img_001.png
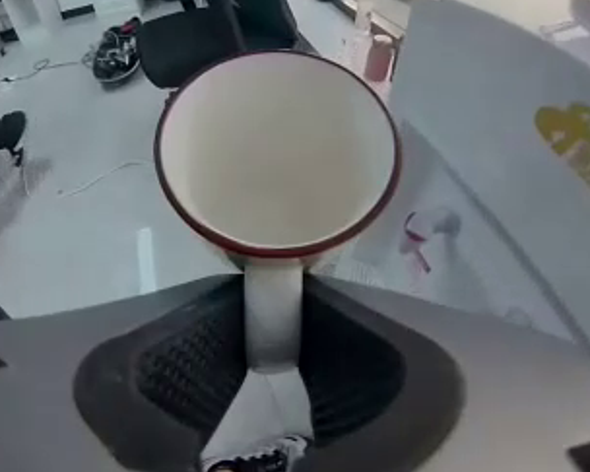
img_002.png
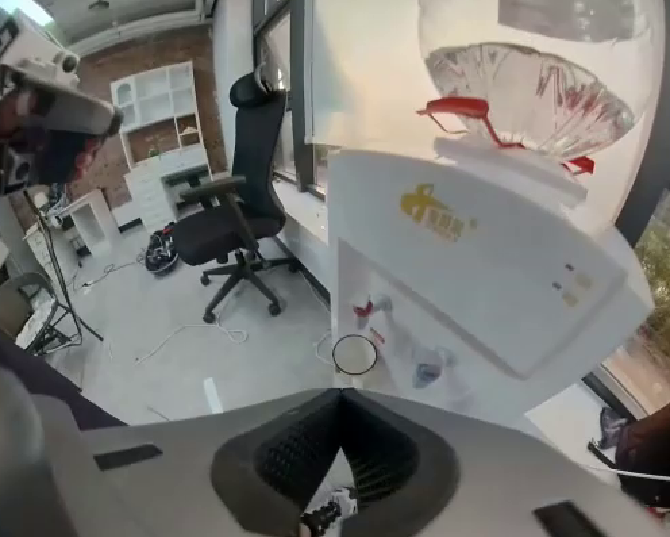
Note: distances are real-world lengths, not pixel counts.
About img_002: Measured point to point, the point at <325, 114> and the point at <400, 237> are 1374 mm apart.
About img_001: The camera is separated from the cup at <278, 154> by 101 mm.
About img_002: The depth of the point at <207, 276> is 1315 mm.
